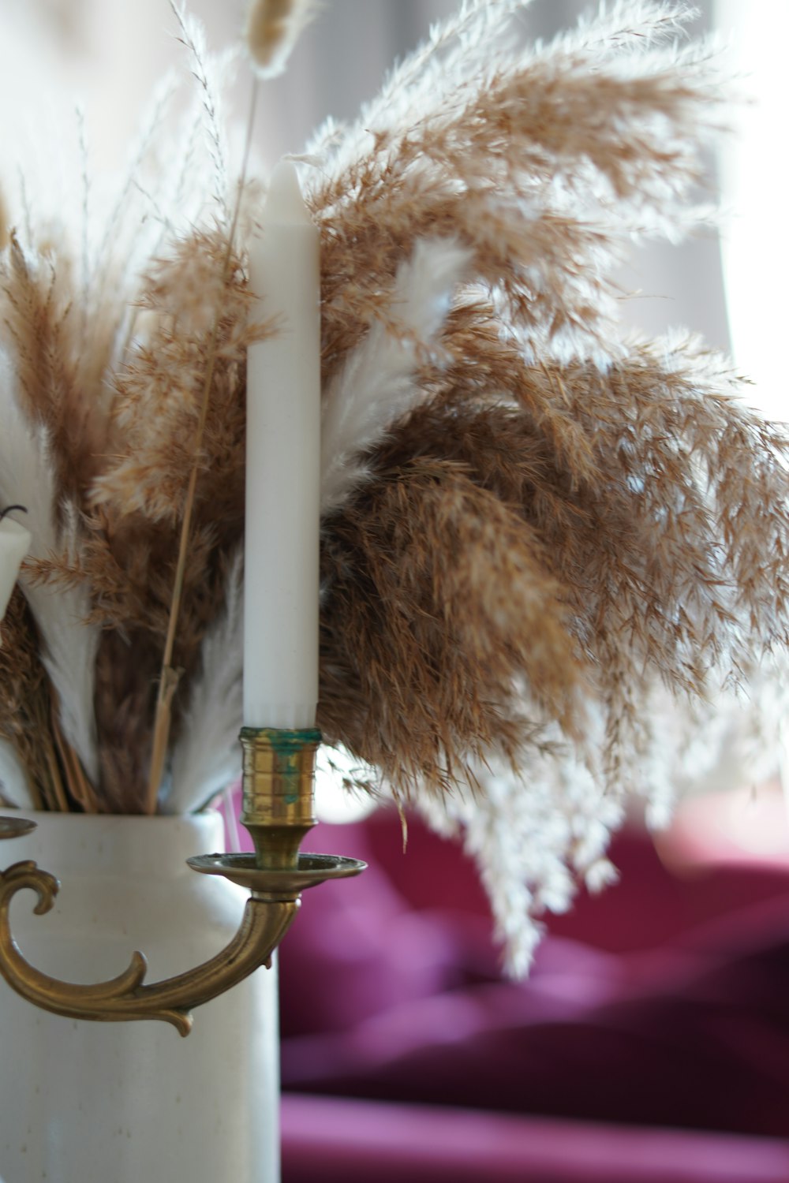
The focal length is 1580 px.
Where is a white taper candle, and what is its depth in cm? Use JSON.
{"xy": [282, 464], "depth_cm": 48.5}
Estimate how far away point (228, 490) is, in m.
0.544
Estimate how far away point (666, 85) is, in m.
0.458
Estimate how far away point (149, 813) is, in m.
0.562
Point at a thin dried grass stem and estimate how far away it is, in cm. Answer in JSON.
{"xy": [187, 513], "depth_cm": 49.9}
